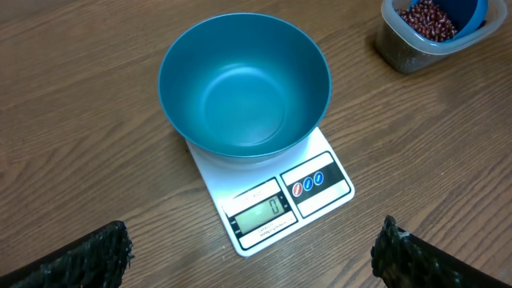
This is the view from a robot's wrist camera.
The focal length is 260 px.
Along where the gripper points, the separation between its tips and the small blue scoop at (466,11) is 0.314 meters.
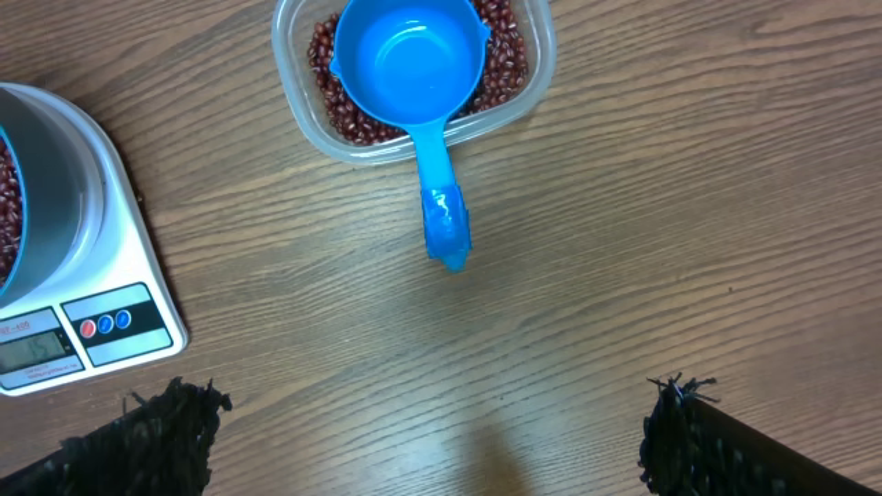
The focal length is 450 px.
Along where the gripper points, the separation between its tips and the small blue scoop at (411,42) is 0.248 meters.
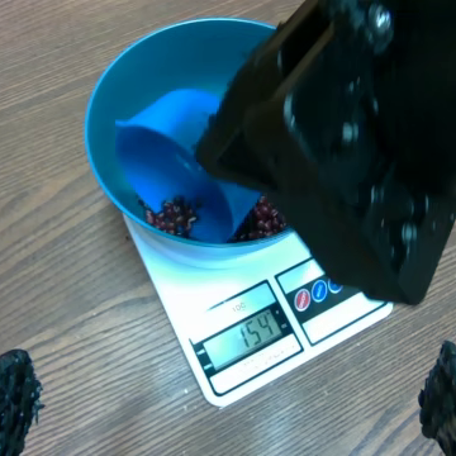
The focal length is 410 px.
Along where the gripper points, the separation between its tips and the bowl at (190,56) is 0.248 meters.
